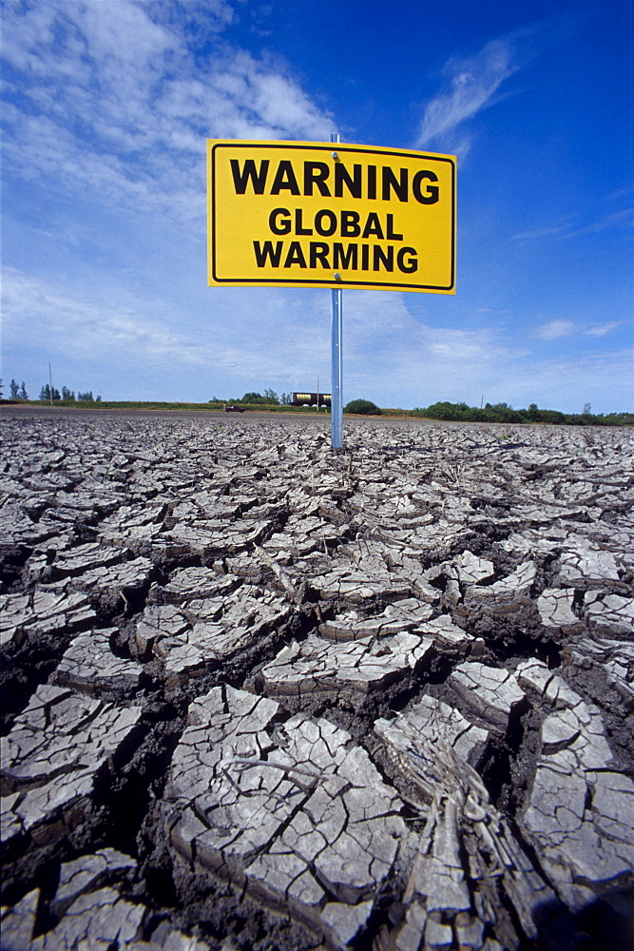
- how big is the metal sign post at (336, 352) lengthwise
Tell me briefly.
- close to 77 cm
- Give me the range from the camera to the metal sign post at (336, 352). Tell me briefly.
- Approximately 127 cm.
